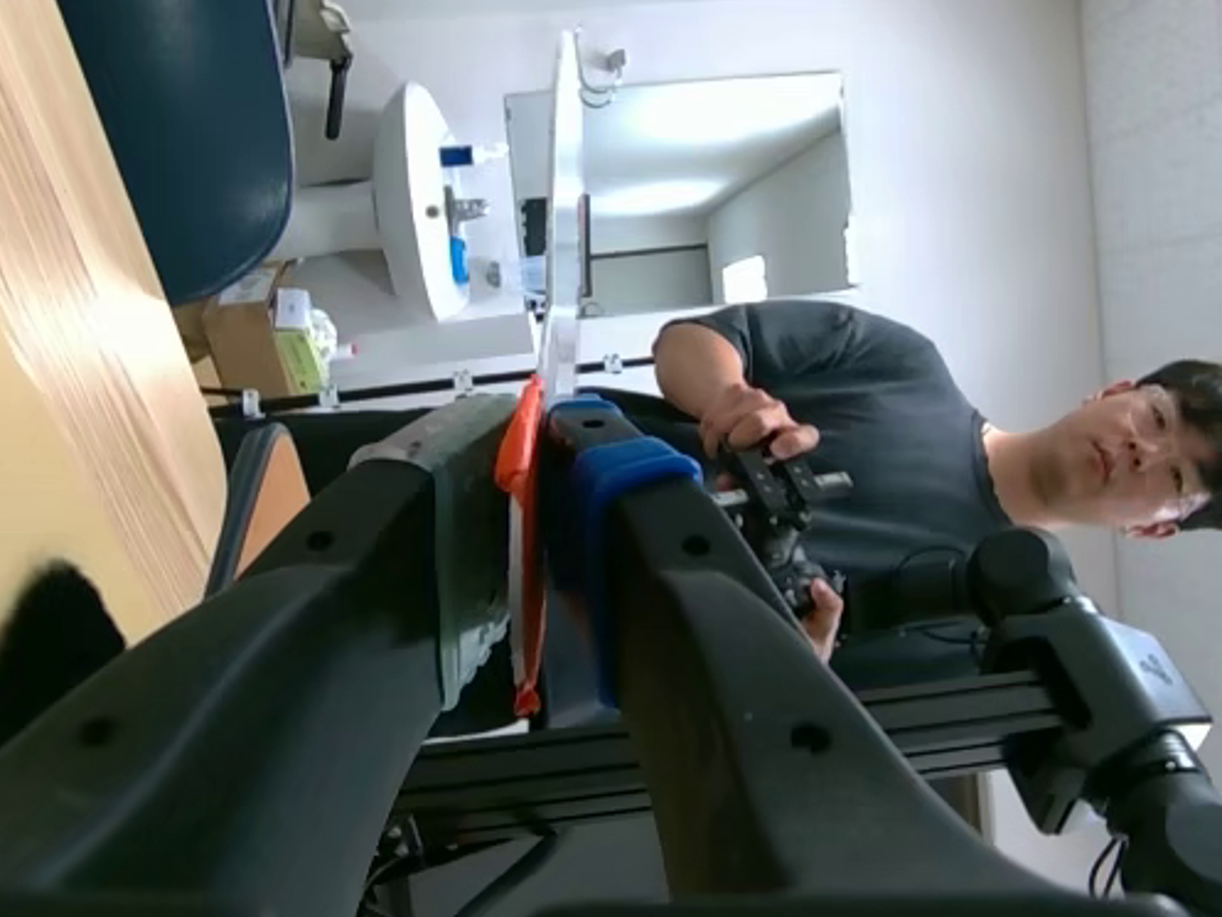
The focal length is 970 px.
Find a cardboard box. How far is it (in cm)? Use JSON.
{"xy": [256, 320], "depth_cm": 198.1}
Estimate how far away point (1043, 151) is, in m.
2.555
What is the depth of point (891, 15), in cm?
252.1
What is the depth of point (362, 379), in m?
2.230
